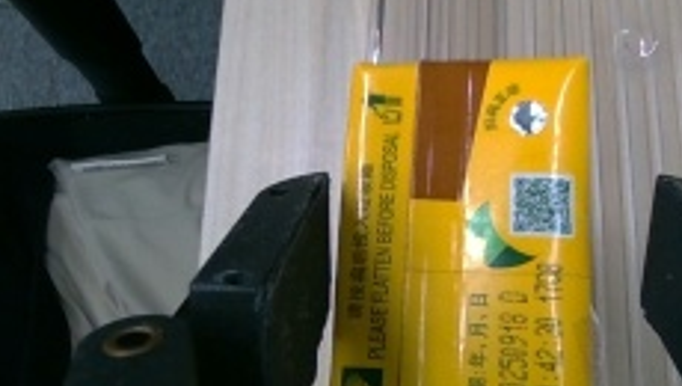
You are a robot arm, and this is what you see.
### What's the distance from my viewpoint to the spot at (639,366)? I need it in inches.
7.4 in

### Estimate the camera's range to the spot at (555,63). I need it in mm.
103 mm

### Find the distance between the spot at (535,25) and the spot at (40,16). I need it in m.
0.334 m

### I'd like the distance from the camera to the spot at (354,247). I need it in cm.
8.9 cm

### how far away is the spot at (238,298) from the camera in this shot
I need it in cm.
7.0 cm

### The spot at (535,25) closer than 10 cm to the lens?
nope

